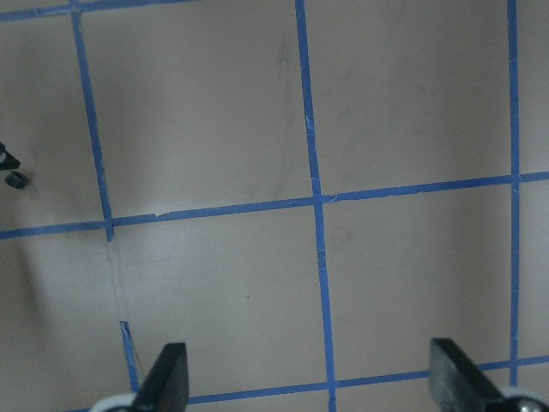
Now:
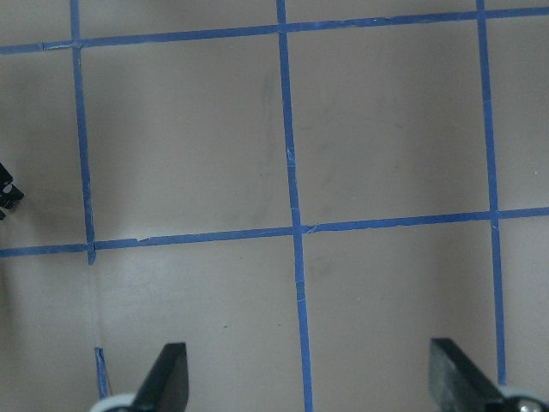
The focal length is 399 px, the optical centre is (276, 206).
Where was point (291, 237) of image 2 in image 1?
[311, 207]
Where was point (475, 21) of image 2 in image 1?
out of view
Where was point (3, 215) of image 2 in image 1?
[14, 195]
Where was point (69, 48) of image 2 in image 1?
[68, 14]
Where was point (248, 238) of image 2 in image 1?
[268, 209]
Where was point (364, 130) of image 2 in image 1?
[386, 95]
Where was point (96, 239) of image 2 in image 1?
[113, 215]
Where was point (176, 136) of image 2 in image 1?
[189, 106]
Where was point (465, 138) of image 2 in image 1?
[489, 100]
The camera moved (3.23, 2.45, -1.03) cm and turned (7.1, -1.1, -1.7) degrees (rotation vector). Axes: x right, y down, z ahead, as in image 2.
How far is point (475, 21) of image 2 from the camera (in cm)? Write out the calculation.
In image 1: out of view, so can't triangulate
Depth ≈ 47.2 cm
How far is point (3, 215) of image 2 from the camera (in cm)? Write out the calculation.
In image 1: (14, 195)
Lens distortion: small
With the camera's turn undone = (14, 195) rotated by (-7.1, 1.1, 1.7) degrees = (24, 237)
Disparity in y = 237 - 215 = 22 px
Pixels from centre = 237 - 206 = 31 px
Depth = (focal length * move down - pixels from centre * move ahead) / disparity = (399 * 2.45 - 31 * (-1.03)) / 22 = (977.55 - (-31.93)) / 22 = 1009.48 / 22 = 45.9 cm
